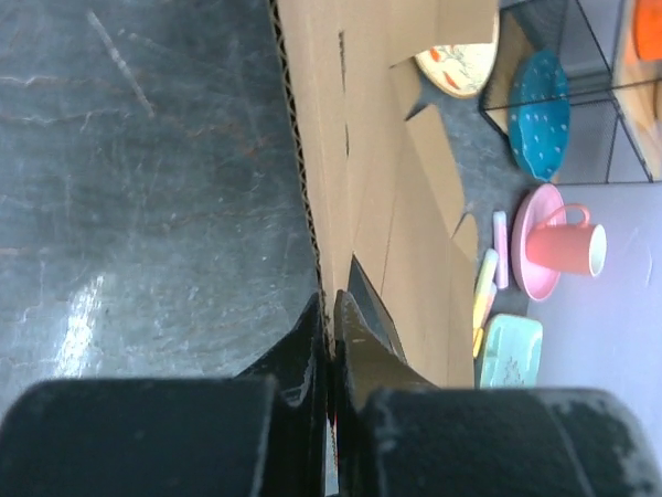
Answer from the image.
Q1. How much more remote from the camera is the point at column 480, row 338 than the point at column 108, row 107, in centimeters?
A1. Roughly 34.3 centimetres

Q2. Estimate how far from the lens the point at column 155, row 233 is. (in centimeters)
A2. Roughly 29.9 centimetres

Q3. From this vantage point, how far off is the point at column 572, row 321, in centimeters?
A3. Roughly 74.9 centimetres

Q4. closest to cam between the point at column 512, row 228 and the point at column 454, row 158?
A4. The point at column 454, row 158

